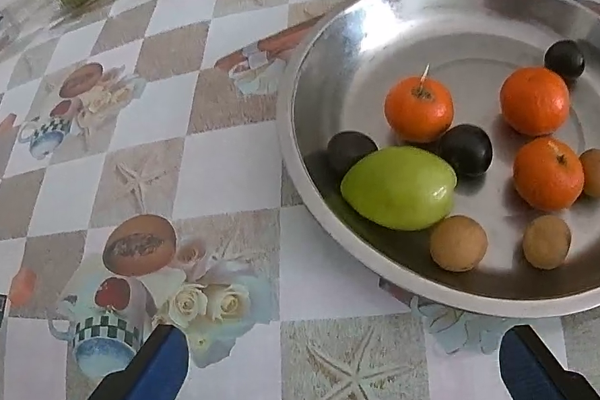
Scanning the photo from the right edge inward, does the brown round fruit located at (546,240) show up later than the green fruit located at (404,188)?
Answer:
no
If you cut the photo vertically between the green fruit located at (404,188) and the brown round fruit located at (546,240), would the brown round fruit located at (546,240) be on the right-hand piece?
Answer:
yes
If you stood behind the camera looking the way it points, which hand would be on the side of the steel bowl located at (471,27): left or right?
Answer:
right
